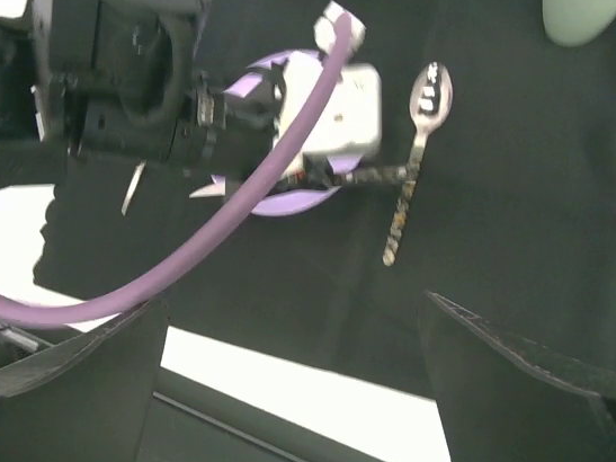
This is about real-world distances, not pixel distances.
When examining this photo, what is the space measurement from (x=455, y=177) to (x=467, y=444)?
382 millimetres

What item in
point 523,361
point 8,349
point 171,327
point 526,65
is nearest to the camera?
point 523,361

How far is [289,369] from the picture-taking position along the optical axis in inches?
18.23

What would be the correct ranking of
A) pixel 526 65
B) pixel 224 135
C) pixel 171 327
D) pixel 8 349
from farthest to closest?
1. pixel 8 349
2. pixel 171 327
3. pixel 526 65
4. pixel 224 135

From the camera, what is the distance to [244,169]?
0.292 m

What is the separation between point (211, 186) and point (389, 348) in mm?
288

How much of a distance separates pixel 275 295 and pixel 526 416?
16.27 inches

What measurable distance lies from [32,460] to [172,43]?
18.6 cm

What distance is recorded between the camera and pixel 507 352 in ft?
0.300

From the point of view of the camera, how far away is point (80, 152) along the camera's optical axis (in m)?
0.238

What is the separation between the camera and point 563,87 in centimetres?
44.5

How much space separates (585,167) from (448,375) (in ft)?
1.260

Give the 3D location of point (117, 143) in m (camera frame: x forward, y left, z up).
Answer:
(0.245, 0.107, 0.049)

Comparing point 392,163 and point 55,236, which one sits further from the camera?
point 55,236

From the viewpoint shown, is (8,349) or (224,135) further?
(8,349)

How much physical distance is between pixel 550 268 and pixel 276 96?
0.299 metres

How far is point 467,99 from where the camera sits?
47.3 cm

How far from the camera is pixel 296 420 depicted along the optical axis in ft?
1.471

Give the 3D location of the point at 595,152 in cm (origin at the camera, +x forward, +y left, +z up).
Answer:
(42.0, -26.8, 7.3)

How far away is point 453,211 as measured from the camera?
1.470 ft

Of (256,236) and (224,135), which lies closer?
(224,135)

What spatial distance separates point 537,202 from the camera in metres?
0.425

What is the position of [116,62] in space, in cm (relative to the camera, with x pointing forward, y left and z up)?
(21.1, 9.2, 8.1)
